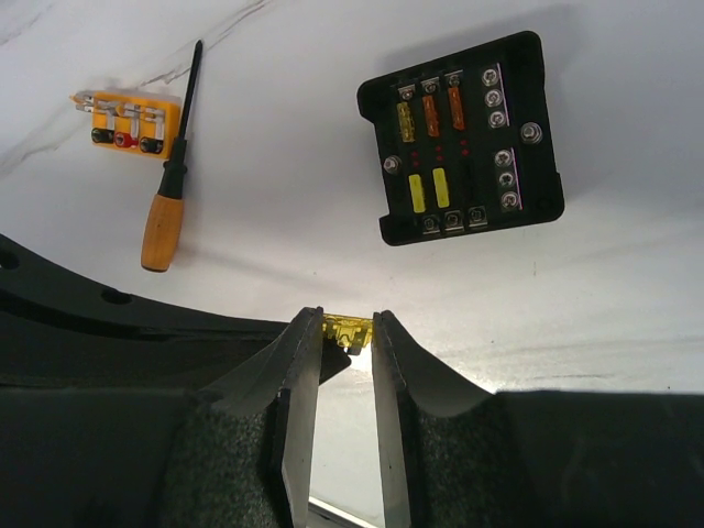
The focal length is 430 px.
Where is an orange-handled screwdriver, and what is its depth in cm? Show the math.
Pixel: (162, 231)
Edges: (154, 270), (200, 40)
Apparent size = sqrt((200 - 154)^2 + (270 - 40)^2) = 235 px
Real size ≈ 15.8 cm
Distance = focal length * real size / apparent size = 430 * 15.8 / 235 = 28.9 cm
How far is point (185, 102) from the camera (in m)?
0.291
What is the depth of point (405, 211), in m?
0.220
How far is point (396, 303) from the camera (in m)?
0.261
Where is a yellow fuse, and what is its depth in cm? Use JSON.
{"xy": [438, 173], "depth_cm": 20.7}
